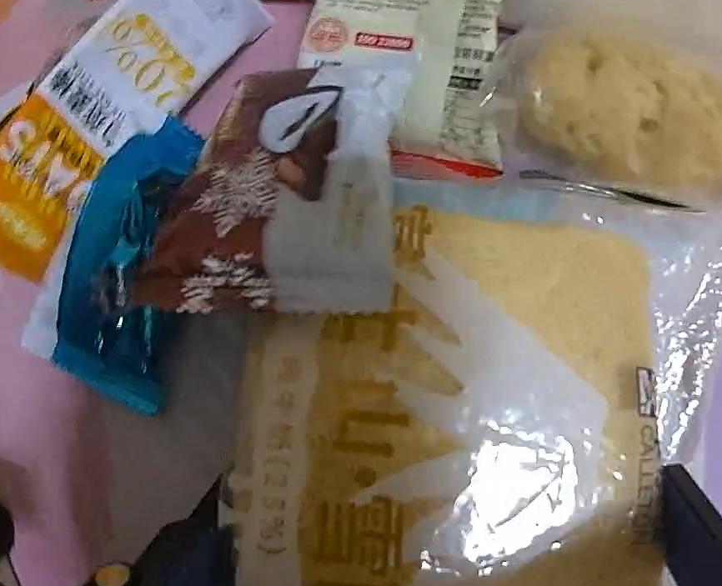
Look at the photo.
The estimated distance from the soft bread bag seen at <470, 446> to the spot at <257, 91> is 3.8 inches.
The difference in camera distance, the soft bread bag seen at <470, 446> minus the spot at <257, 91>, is -1.1 inches.
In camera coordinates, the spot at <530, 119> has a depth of 4.6 inches.
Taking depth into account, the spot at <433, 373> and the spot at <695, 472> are 3.2 inches apart.
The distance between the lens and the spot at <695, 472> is 4.2 inches.
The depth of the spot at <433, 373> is 3.8 inches.
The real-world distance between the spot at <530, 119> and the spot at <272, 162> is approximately 2.5 inches.
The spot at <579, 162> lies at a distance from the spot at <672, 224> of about 1.1 inches.
